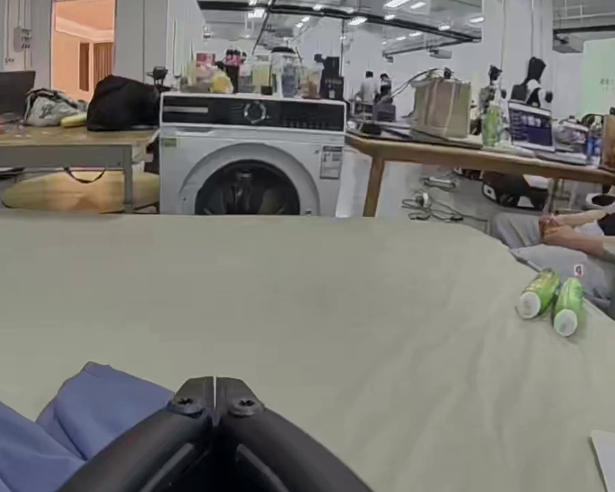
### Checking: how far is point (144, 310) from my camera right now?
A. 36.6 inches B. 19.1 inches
B.

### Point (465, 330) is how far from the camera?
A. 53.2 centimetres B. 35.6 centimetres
A.

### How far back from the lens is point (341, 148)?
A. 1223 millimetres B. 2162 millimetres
A.

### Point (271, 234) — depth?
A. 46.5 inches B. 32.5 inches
B.

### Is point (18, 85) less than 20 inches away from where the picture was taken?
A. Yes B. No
B.

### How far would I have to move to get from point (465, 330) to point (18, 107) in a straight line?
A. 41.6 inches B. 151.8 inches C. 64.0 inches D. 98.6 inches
C.

